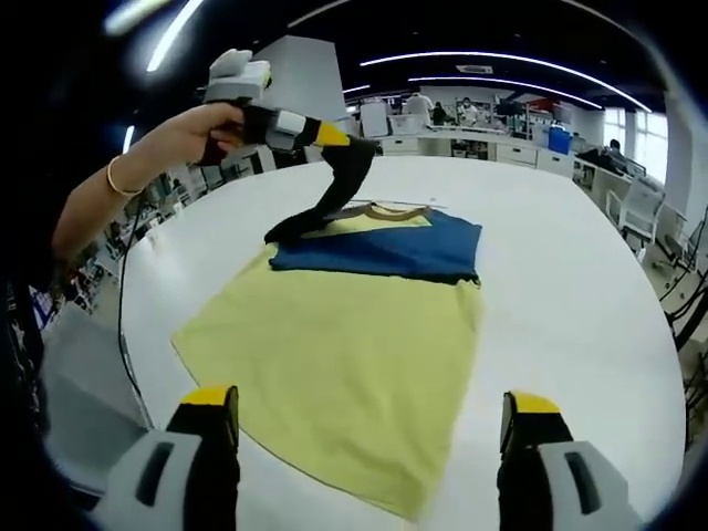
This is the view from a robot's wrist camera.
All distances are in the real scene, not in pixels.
- dist the spot at pixel (194,131) to the spot at pixel (457,190)? Use a full sentence.
- distance from the spot at pixel (194,131) to the spot at pixel (457,190) is roughly 53.8 cm
- Which has the larger distance to the camera, the spot at pixel (268,433) or the spot at pixel (388,471)? Use a full sentence.
- Between the spot at pixel (268,433) and the spot at pixel (388,471), the more distant from the lens is the spot at pixel (268,433).
- What's the camera depth reading for the spot at pixel (441,358)? Use a full sentence.
- The spot at pixel (441,358) appears at a camera distance of 18.6 cm.
- What's the z-distance of the spot at pixel (440,407) from the camera? Use a full sentence.
- The range from the camera to the spot at pixel (440,407) is 15.3 cm.
- Please determine whether the spot at pixel (194,131) is closer to the camera than the spot at pixel (418,188). Answer yes or no.
- Yes.
- How far is the spot at pixel (418,188) away from the spot at pixel (268,433)? Use a full sentence.
- Measured in 3D, the distance from the spot at pixel (418,188) to the spot at pixel (268,433) is 57.8 cm.
